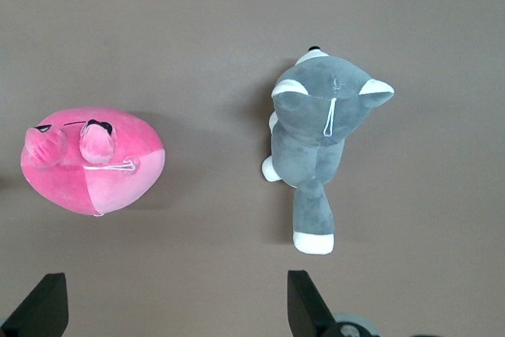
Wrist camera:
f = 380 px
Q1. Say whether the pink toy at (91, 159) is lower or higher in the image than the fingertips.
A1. higher

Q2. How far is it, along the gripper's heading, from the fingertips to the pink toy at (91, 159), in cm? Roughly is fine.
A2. 25 centimetres

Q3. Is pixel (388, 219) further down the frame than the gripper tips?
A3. no

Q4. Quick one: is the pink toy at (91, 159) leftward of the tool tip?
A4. yes

